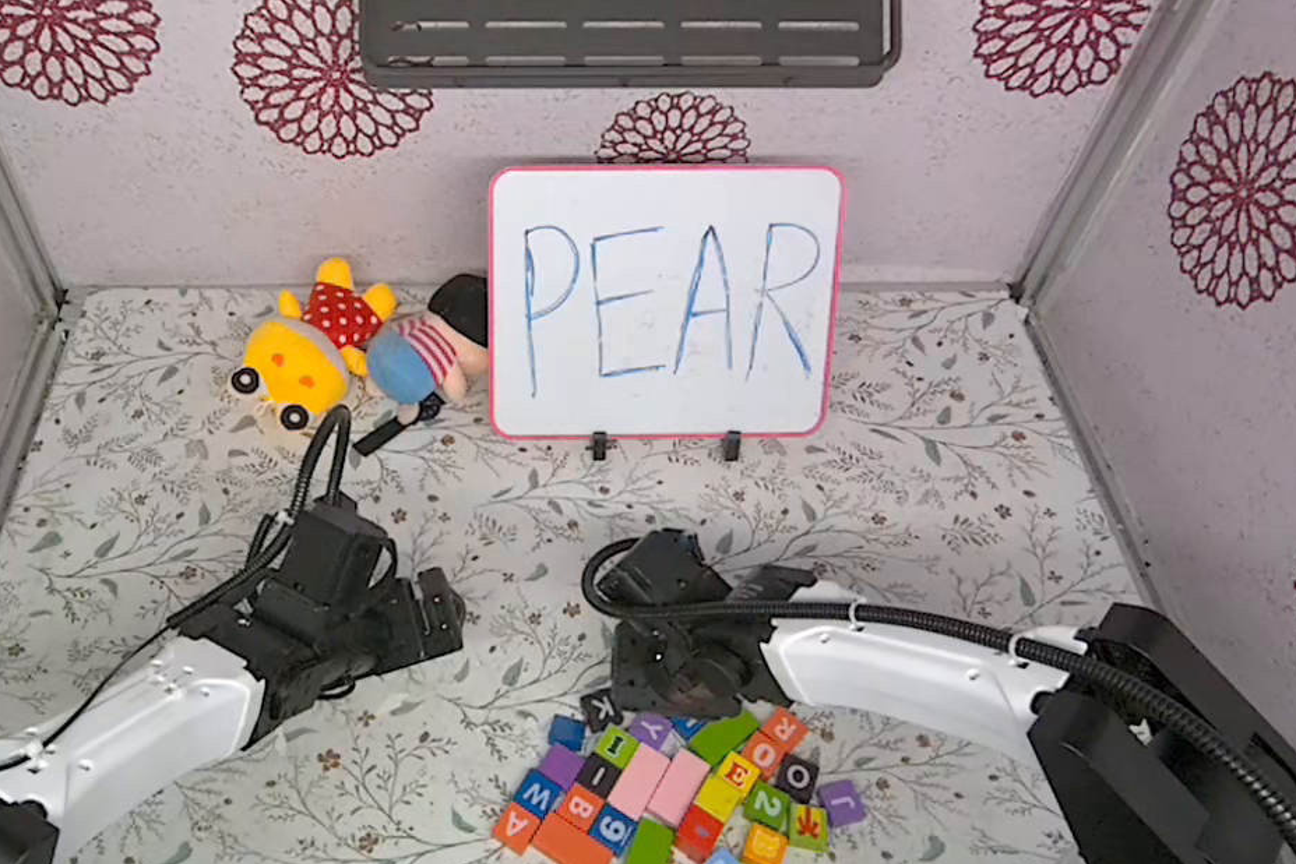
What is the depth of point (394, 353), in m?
1.08
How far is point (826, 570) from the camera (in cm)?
100.0
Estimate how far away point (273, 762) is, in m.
0.89
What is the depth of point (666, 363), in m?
1.06
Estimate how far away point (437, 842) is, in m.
0.85
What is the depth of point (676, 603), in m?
0.71
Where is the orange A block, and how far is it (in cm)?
(514, 827), 83.6 cm
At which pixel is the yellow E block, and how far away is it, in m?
(722, 793), 0.846 m
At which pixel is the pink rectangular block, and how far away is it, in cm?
(657, 785), 85.8 cm
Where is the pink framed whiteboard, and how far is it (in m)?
(624, 300), 1.034 m
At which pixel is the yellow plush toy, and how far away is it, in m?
(299, 362), 1.076 m
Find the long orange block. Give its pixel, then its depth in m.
(566, 845), 0.834 m
